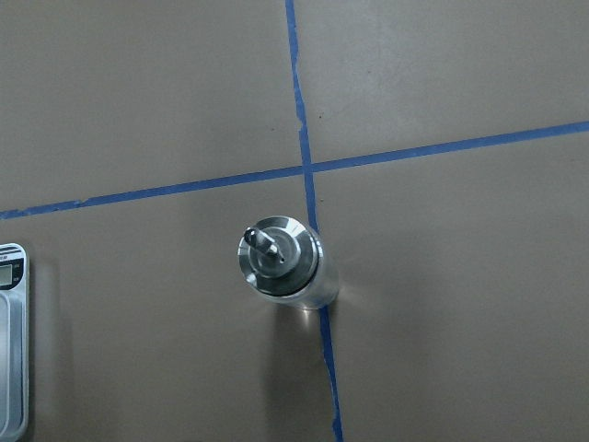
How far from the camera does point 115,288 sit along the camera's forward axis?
460 mm

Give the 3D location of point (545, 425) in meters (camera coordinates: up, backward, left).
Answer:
(-0.182, -0.373, -0.220)

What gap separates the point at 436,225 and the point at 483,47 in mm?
205

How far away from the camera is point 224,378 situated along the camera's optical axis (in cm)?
42.2

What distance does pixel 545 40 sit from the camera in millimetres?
452

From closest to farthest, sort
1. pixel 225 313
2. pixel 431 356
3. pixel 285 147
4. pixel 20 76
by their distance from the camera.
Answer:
pixel 431 356 → pixel 225 313 → pixel 285 147 → pixel 20 76

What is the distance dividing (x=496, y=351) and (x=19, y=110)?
0.606 metres

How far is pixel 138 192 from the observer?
482 mm

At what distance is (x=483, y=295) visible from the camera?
1.330ft

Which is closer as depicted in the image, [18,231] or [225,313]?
[225,313]

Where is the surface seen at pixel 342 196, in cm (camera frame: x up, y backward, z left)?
(2.4, -44.7, -5.0)

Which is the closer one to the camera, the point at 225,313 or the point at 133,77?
the point at 225,313

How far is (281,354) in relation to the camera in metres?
0.420

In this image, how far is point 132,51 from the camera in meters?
0.526

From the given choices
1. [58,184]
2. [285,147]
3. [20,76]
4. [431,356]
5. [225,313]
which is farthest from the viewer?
[20,76]

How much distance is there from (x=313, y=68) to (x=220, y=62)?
11.2cm

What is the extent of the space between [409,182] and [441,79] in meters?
0.121

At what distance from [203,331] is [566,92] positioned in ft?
1.466

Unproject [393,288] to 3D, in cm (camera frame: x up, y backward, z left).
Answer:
(-6.8, -41.9, -9.6)

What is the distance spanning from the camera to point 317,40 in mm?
492

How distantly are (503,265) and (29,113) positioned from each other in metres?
0.571

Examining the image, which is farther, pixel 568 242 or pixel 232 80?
pixel 232 80

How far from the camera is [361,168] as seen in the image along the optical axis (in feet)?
1.478
